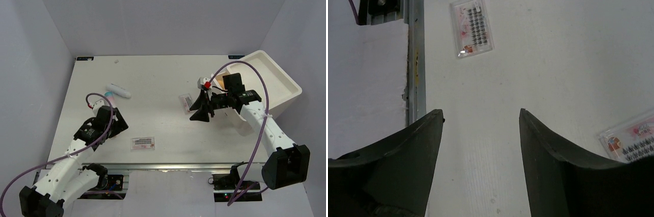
In the pointing direction, the distance still to close between the jaws and the frame rail located at [414, 34] is 11 inches.
The horizontal offset in the image from the tool tip to the frame rail located at [414, 34] is 6 inches to the left.
